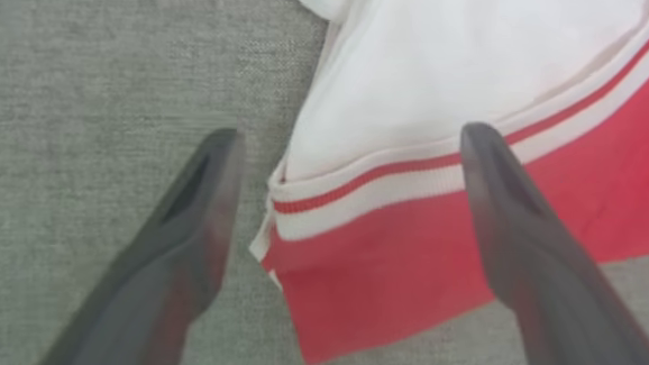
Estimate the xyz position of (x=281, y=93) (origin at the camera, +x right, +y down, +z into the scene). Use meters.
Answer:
(-0.012, -0.025, 0.152)

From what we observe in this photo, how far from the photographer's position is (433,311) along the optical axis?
0.530 ft

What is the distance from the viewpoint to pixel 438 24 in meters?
0.14

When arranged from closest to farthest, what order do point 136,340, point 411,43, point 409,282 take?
point 136,340
point 411,43
point 409,282

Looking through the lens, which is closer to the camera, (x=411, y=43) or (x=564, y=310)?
(x=564, y=310)

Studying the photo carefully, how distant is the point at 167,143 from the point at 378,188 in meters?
0.06

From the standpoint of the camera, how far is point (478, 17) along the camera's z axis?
137mm

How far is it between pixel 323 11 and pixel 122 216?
0.245ft

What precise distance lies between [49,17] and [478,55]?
4.35 inches

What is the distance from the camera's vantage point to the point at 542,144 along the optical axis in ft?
0.48

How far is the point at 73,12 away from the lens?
143mm

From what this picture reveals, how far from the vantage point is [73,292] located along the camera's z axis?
0.15m

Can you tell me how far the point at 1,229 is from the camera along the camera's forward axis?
0.14 meters

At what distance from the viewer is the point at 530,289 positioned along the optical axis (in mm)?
75

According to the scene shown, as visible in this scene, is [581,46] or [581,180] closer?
[581,46]

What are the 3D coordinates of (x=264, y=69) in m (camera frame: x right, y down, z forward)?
(-0.016, -0.031, 0.151)

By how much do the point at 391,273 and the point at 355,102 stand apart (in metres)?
0.05

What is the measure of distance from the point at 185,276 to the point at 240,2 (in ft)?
0.31

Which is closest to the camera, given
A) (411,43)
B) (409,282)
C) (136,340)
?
(136,340)

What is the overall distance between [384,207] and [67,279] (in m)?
0.08

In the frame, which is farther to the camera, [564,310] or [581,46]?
[581,46]

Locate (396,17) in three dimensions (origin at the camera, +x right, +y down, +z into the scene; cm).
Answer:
(1.8, -4.1, 13.2)

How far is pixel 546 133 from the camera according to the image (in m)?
0.14
